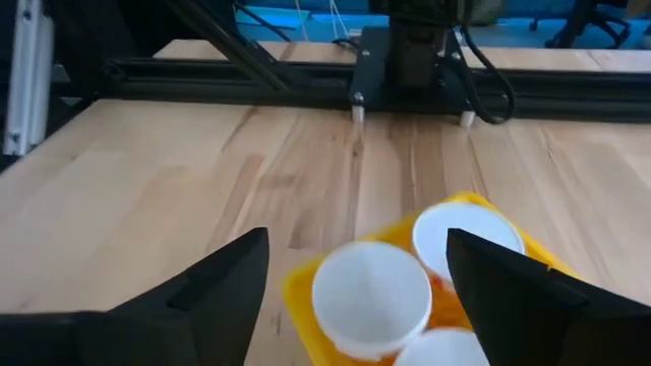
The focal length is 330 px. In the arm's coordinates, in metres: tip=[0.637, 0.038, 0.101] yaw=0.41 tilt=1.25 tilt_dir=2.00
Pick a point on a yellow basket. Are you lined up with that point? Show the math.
Yellow basket: at (301, 316)
Where the gripper would land if lowered vertically: (363, 281)
Offset right in the picture ≈ -0.023 m
Offset up in the picture ≈ -0.008 m
Picture right, in the arm's axes = (cos(yaw), sin(yaw)) = (cos(0.41), sin(0.41)) = (0.917, 0.399)
Picture up, in the arm's axes = (-sin(yaw), cos(yaw)) = (-0.399, 0.917)
Move = offset right × picture right + offset up × picture up = -0.023 × (0.917, 0.399) + (-0.008) × (-0.399, 0.917) = (-0.018, -0.017) m
Goal = tip + move = (0.637, 0.038) + (-0.018, -0.017) = (0.619, 0.021) m
Length of the move = √((-0.018)² + (-0.017)²) = 0.025 m
Lined up (within 0.02 m)? 0.025 ≥ 0.02, so no
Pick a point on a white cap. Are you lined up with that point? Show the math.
White cap: at (453, 215)
Where the gripper would land if lowered vertically: (363, 281)
Offset right in the picture ≈ 0.043 m
Offset up in the picture ≈ 0.034 m
Picture right, in the arm's axes = (cos(yaw), sin(yaw)) = (cos(0.41), sin(0.41)) = (0.917, 0.399)
Picture up, in the arm's axes = (-sin(yaw), cos(yaw)) = (-0.399, 0.917)
Move = offset right × picture right + offset up × picture up = 0.043 × (0.917, 0.399) + 0.034 × (-0.399, 0.917) = (0.026, 0.048) m
Goal = tip + move = (0.637, 0.038) + (0.026, 0.048) = (0.663, 0.086) m
Length of the move = √(0.026² + 0.048²) = 0.055 m
Lined up (within 0.02 m)? 0.055 ≥ 0.02, so no
